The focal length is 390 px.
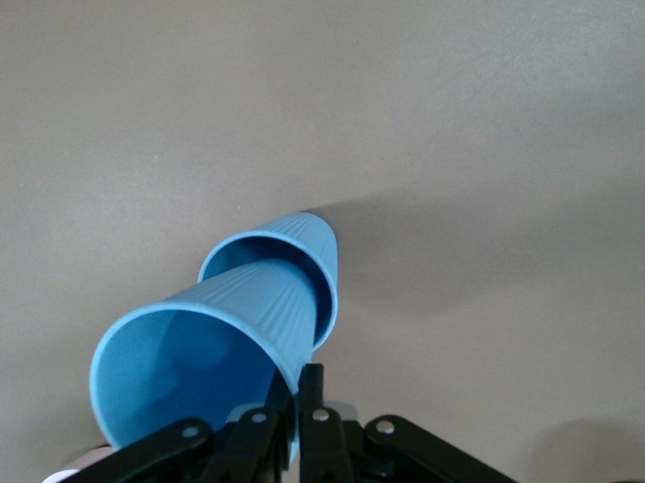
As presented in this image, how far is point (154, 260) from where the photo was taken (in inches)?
13.64

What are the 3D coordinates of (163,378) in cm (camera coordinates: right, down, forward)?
(-7.3, 6.1, 17.4)

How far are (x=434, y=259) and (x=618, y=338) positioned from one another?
159 millimetres

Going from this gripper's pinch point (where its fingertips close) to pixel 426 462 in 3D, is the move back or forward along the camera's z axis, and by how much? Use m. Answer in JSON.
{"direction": "back", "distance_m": 0.070}

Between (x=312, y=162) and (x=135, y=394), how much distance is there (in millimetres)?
208

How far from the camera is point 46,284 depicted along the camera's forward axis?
36.8 cm

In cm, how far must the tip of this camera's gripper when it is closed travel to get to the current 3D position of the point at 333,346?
18.4

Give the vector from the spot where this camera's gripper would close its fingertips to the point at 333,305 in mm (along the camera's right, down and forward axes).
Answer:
(16, -20, 84)

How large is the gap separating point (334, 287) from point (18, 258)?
323 mm

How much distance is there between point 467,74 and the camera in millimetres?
281

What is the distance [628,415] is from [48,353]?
0.534 m

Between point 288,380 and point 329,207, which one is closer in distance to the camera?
point 288,380

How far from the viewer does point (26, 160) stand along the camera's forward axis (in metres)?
0.340

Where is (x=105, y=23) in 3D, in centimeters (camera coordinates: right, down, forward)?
(-17.4, -17.4, 30.5)

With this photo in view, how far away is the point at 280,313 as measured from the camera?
6.22 inches

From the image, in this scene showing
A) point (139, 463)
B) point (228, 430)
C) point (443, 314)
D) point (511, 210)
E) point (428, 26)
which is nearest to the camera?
point (139, 463)

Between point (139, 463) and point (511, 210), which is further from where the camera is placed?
point (511, 210)

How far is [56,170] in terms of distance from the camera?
0.339m

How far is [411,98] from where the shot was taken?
290mm

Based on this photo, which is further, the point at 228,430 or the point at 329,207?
the point at 329,207

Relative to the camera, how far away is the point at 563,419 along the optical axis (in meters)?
0.330

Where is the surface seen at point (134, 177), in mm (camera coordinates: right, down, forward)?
(-162, -56, 331)

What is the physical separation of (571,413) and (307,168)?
303 millimetres

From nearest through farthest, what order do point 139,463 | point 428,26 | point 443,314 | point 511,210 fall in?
point 139,463 < point 428,26 < point 511,210 < point 443,314

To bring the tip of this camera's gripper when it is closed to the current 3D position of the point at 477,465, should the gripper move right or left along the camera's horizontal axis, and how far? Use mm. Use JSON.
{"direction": "right", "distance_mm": 47}

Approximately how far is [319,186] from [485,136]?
0.130 meters

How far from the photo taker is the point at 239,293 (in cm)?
15.4
